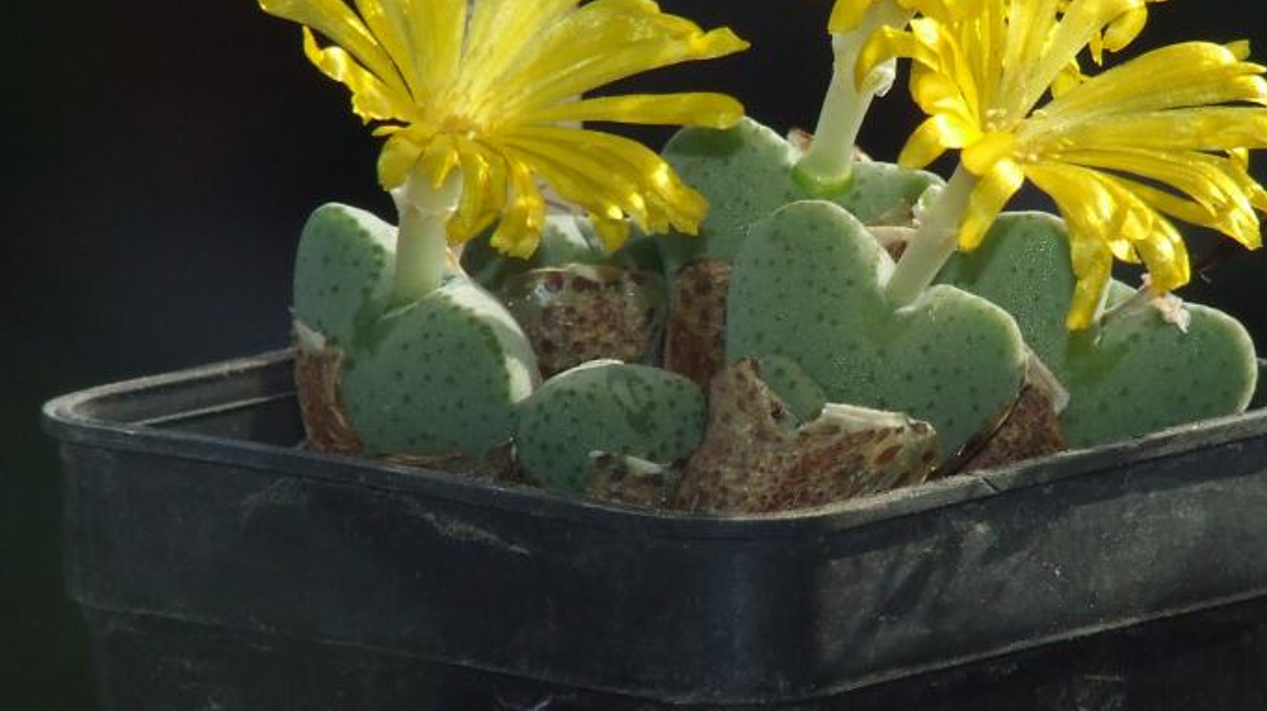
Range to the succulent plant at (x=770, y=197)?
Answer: 274 millimetres
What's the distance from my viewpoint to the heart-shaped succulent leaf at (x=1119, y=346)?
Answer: 268 millimetres
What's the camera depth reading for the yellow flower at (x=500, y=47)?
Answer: 262 millimetres
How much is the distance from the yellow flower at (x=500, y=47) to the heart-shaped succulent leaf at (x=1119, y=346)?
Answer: 45 millimetres
